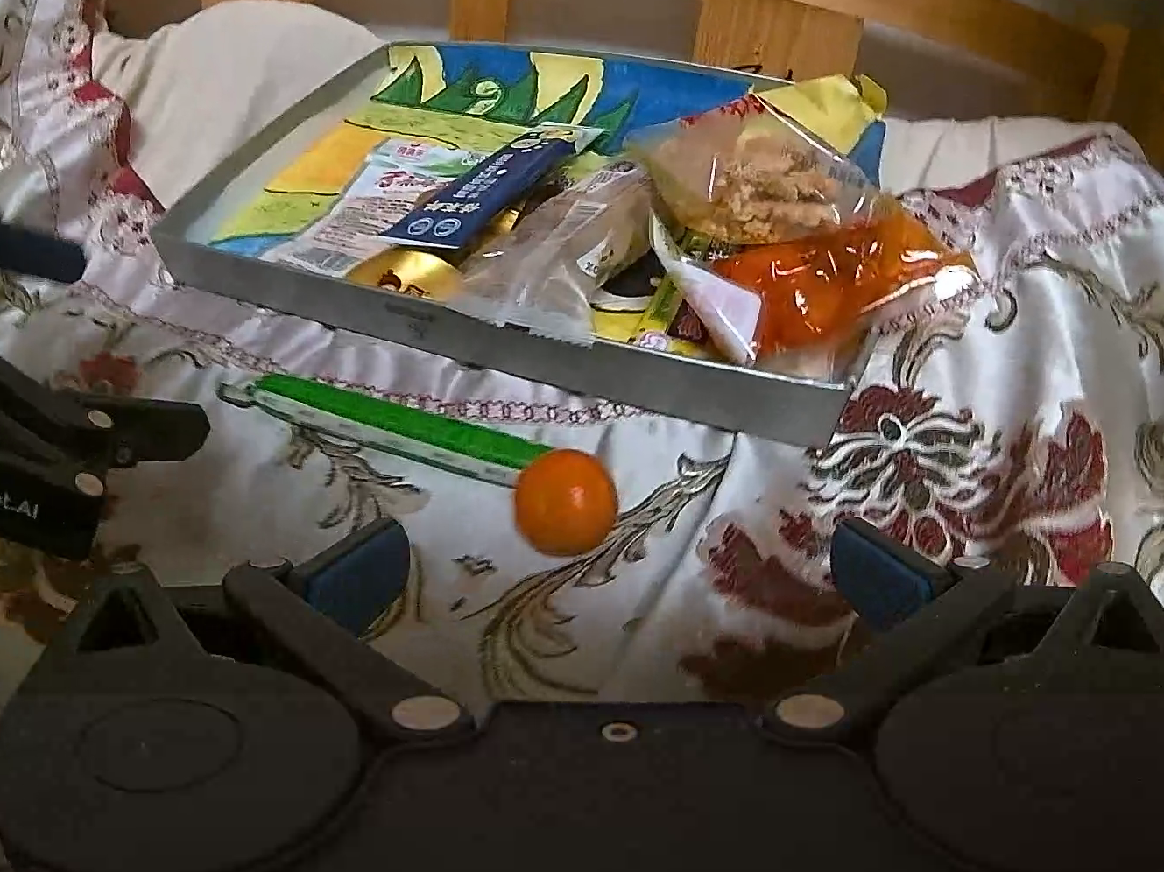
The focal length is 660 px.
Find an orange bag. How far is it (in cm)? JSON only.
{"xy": [823, 280], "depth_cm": 23.5}
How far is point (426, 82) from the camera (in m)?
0.427
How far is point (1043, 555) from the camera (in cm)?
14.9
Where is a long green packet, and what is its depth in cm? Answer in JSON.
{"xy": [403, 424], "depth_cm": 23.4}
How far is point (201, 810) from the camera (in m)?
0.035
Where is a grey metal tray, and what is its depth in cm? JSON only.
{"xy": [525, 355], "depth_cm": 24.2}
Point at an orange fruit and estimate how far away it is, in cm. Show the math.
Position in the image: (566, 501)
Edge pixels: (565, 449), (565, 556)
Apparent size = 556 - 449 = 107 px
Physical size ~ 3.3 cm
Distance from the camera = focal length * physical size / apparent size = 660 * 3.3 / 107 = 20.4 cm
